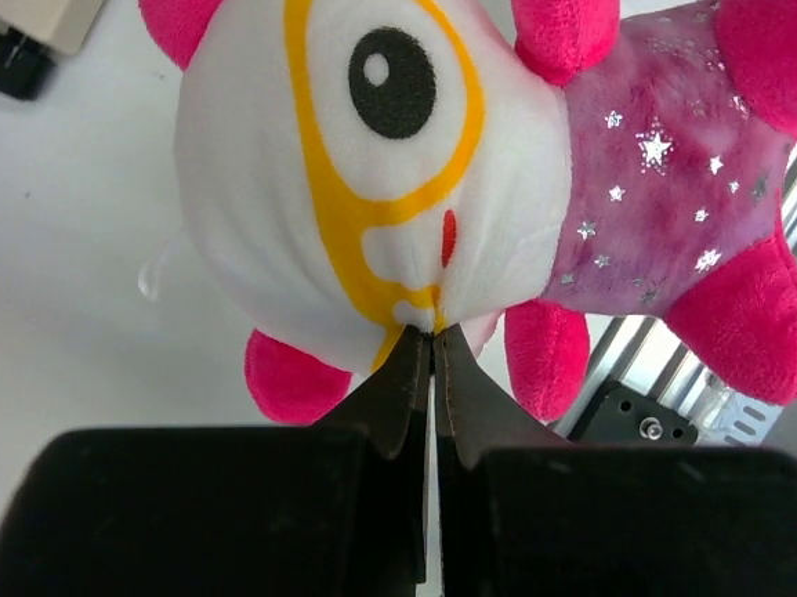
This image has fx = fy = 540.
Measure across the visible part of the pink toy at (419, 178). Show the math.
Real size ≈ 15.7 cm
Edge pixels: (178, 178), (782, 178)
Size in pixels = 782 - 178 = 604 px
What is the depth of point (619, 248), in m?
0.142
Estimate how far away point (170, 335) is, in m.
0.278
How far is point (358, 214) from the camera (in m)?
0.117
